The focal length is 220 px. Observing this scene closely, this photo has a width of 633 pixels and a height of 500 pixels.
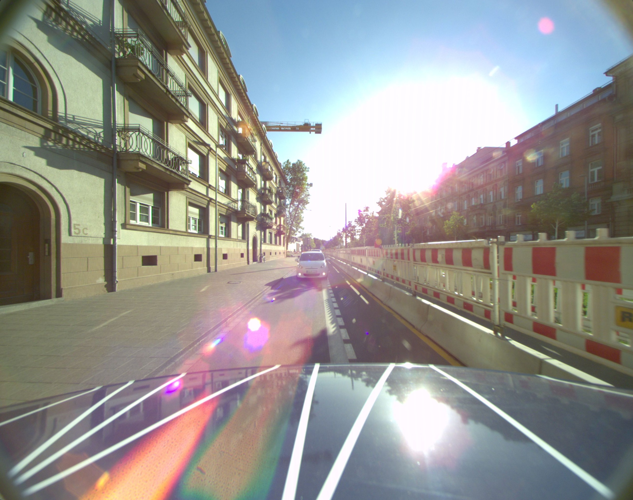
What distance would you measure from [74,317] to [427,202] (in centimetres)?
7783

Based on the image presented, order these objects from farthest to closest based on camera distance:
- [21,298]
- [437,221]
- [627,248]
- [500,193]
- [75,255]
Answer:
[437,221]
[500,193]
[627,248]
[75,255]
[21,298]

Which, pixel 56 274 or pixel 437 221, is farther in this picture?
pixel 437 221

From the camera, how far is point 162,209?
32.6ft

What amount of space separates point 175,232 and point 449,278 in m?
11.6

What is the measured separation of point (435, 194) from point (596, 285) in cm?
6322

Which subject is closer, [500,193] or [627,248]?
[627,248]

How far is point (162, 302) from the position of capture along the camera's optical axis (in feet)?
21.9

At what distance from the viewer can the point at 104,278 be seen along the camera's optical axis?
23.7 ft

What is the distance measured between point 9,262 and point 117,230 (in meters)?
2.49

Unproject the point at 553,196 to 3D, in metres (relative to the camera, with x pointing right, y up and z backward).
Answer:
(14.50, 3.43, -13.69)

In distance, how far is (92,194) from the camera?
684 centimetres

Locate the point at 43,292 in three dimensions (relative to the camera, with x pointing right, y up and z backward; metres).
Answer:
(-7.10, -1.02, -5.75)

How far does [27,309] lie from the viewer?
542 centimetres

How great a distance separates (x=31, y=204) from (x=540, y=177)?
44085 mm

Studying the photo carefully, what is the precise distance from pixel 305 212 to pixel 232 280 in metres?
42.4

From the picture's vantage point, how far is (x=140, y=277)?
8.64 meters

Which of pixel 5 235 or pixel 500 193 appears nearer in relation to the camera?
pixel 5 235

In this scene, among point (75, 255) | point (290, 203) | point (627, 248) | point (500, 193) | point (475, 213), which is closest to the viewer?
point (75, 255)

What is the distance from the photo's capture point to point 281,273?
15.2 metres

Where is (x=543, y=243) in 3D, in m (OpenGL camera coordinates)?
(30.12, 1.22, -29.66)

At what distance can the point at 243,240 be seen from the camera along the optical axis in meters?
20.7

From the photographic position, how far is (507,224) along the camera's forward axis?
112ft
